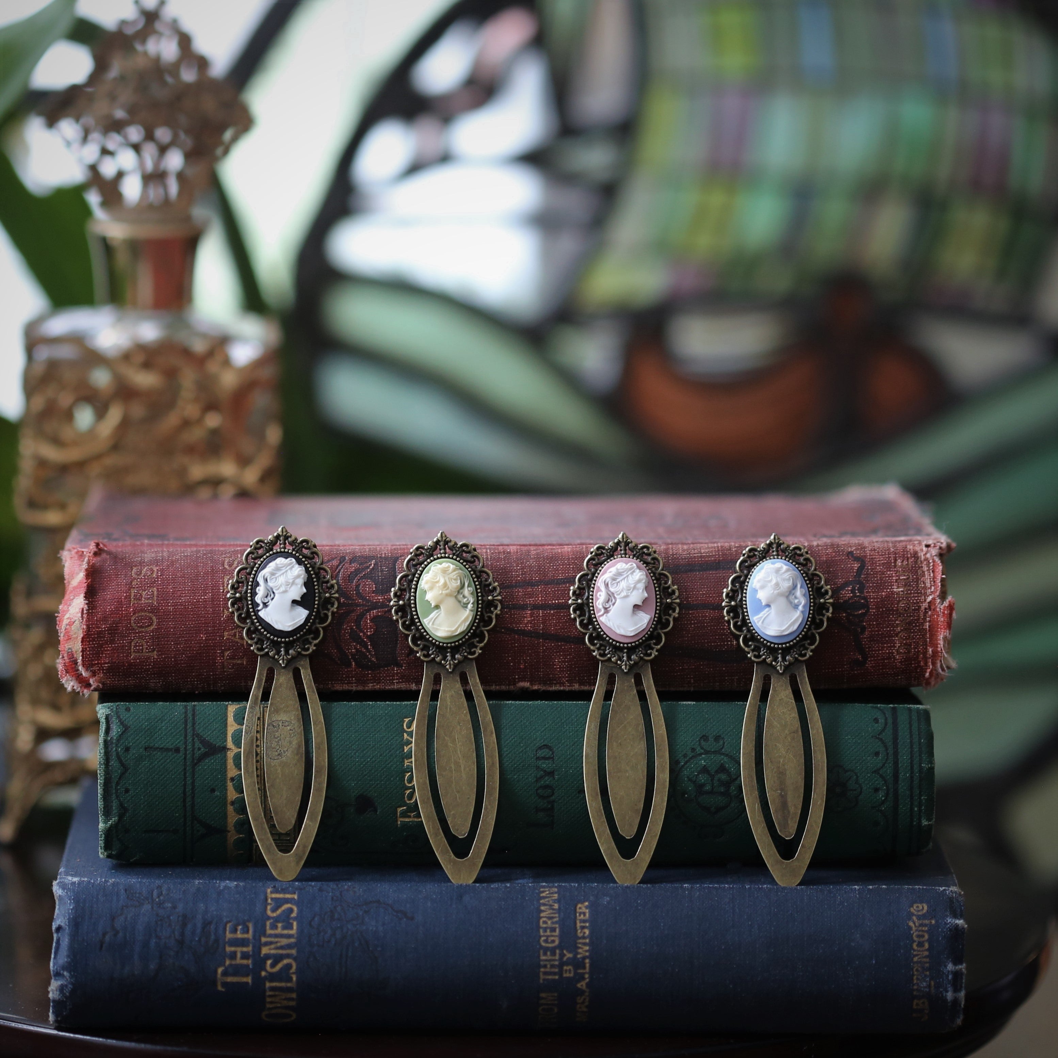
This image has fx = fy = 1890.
Input: The blue cloth book near (502, 950) — how long is it in centimeters? Leave out the unit.
Output: 19.1
Input: Judging from the image, how far is the blue cloth book near (502, 950) from the green cloth book near (536, 786) in centimeters? Leave out the unit.
Output: 3.5
Input: Longest visible extent of the green cloth book near (536, 786) in centimeters? Leave out the unit.
Output: 17.8
